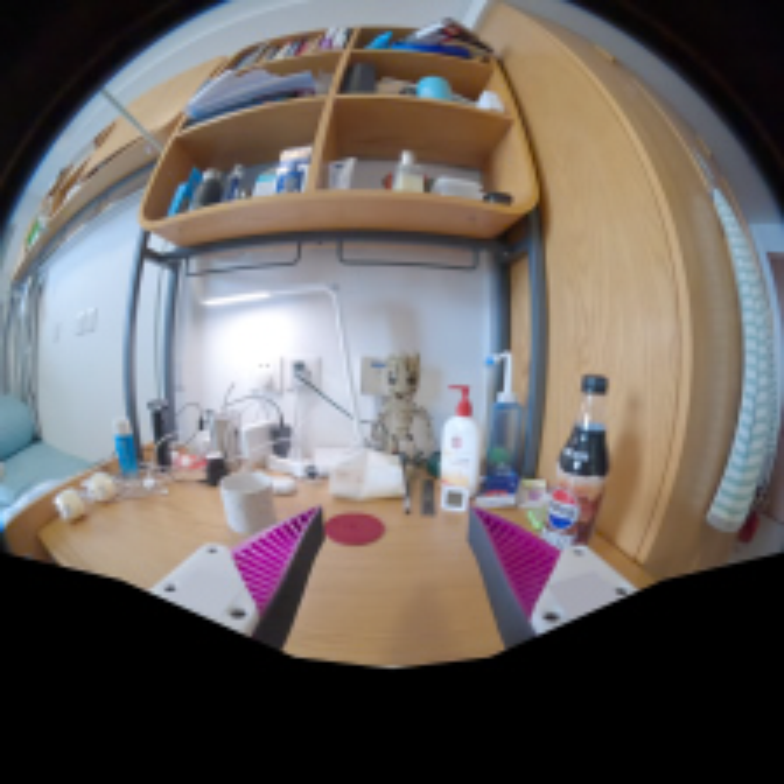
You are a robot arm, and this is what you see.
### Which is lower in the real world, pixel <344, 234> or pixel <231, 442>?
pixel <231, 442>

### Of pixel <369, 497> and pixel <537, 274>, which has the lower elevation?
pixel <369, 497>

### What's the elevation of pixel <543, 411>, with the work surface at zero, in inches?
5.9

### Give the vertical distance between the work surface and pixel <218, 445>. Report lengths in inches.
2.4

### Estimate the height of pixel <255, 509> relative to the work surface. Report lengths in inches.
1.6

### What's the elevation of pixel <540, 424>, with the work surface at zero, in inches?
4.9

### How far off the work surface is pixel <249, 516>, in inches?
1.3

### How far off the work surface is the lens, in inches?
10.2

